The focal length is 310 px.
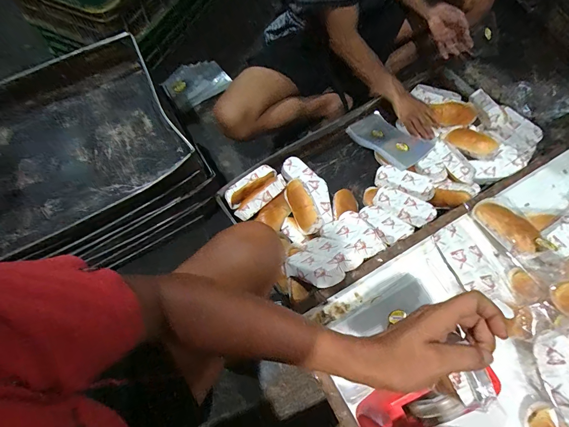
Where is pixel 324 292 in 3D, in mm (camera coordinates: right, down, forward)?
(75, 147, 578)

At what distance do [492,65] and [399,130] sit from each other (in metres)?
0.722

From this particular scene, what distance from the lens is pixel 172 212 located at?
0.817 meters

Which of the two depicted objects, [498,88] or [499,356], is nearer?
[499,356]

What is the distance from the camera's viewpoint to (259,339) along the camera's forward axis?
33.5cm

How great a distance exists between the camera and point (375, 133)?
91.6cm

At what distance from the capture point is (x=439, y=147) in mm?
826

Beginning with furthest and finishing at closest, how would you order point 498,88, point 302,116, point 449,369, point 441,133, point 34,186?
1. point 498,88
2. point 302,116
3. point 441,133
4. point 34,186
5. point 449,369

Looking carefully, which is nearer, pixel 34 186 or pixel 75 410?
pixel 75 410

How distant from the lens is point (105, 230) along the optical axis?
0.701 m

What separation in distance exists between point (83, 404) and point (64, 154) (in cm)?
68.3

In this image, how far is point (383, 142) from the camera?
0.908 m

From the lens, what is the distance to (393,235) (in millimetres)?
693

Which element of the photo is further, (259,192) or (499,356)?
(259,192)

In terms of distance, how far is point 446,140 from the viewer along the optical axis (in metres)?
0.854

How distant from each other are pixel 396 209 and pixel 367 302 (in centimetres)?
25.3

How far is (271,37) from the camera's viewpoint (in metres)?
0.944

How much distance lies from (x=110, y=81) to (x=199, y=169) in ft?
1.490

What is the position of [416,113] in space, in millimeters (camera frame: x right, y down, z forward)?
(379, -288, 887)

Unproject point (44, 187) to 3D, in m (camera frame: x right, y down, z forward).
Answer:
(-0.573, -0.063, 0.738)

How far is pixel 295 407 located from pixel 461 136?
2.721 ft

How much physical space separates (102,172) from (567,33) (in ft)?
6.052

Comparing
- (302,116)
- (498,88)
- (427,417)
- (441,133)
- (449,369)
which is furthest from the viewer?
(498,88)
